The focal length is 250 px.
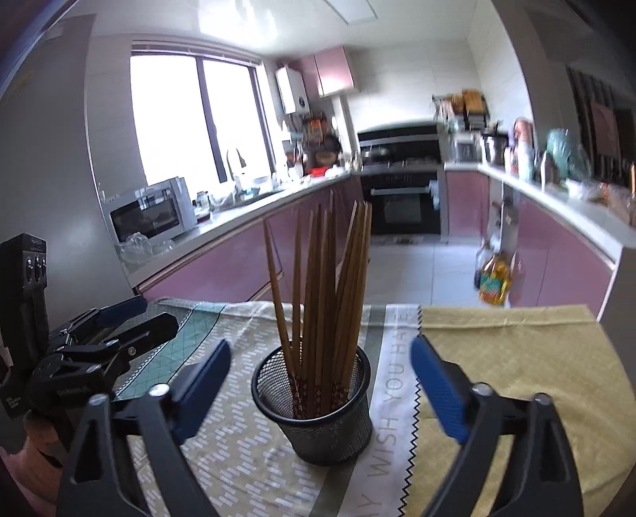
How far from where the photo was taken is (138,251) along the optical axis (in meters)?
0.60

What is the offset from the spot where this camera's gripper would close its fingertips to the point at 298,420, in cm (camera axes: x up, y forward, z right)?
(-5.3, 0.1, -1.4)

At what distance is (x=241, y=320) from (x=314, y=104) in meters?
2.82

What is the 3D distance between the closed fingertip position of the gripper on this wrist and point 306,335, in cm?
6.6

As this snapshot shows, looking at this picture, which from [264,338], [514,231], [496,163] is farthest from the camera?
[496,163]

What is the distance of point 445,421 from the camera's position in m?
0.07

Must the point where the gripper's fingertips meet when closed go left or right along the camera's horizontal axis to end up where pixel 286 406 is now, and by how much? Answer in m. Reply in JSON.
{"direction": "left", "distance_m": 0.030}

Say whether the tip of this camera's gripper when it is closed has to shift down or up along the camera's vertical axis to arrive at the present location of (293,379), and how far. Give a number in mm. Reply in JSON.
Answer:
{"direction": "down", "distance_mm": 48}

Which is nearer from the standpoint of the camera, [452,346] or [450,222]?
[452,346]

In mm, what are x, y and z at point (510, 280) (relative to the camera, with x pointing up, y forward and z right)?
(-30, 1131, 1141)

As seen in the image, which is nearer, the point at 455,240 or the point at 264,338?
the point at 264,338

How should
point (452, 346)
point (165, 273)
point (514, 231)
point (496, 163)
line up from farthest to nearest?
point (496, 163)
point (514, 231)
point (165, 273)
point (452, 346)

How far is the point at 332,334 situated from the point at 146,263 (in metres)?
0.70

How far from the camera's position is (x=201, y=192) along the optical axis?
1.39 metres

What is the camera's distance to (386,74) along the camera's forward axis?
1.92 meters

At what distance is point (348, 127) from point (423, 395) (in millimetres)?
2818

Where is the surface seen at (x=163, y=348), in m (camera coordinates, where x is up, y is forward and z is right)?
(-0.135, 0.367, -0.287)

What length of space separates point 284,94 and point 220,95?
717mm

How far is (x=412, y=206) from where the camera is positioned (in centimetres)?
210.2

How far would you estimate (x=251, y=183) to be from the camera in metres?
1.75

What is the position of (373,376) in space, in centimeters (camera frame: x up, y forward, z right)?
(-11.6, 25.8, 6.1)

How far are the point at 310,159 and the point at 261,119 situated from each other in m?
0.68

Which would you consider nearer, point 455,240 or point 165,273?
point 165,273

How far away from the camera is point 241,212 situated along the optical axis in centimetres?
107.6

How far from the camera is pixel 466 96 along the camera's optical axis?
1.66m

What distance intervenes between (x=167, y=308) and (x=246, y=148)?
1.89m

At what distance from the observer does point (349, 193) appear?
2.29 metres
